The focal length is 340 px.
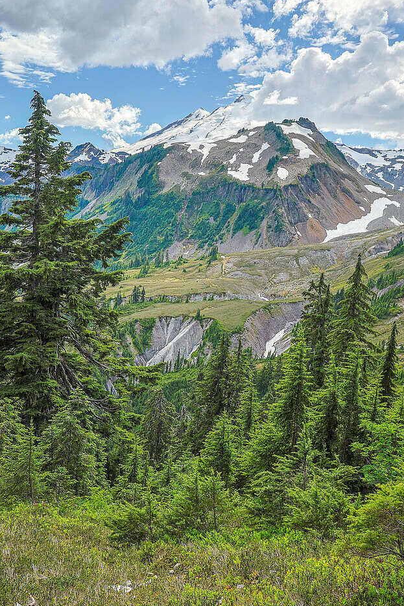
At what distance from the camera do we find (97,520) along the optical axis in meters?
9.43

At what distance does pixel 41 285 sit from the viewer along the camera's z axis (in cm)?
1421

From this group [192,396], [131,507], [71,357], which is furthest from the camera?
[192,396]

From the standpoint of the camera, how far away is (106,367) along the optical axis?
14.4 metres

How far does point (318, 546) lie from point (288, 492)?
1.81m

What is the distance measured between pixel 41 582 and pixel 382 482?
863 cm

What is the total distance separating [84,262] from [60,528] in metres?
9.88

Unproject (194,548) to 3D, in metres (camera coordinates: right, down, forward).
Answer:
(-0.16, 5.54, 7.35)

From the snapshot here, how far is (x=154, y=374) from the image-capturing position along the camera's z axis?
14.7m

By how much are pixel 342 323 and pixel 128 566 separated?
20.0m

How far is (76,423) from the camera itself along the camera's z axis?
12252 millimetres

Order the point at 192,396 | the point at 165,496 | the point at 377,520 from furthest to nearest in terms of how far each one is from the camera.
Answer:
the point at 192,396 → the point at 165,496 → the point at 377,520

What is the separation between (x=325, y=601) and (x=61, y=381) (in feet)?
42.9

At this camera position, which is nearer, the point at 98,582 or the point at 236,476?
the point at 98,582

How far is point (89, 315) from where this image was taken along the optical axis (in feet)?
47.7

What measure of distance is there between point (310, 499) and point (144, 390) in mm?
8715

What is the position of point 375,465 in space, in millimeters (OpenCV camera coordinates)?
(5047, 4746, 9684)

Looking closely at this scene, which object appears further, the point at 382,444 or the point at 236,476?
the point at 236,476

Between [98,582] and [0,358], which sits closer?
[98,582]

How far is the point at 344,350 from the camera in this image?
71.8ft

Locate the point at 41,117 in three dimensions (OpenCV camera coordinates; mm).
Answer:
(-7006, -8051, 15460)

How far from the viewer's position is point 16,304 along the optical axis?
526 inches

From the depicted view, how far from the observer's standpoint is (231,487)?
13592 millimetres
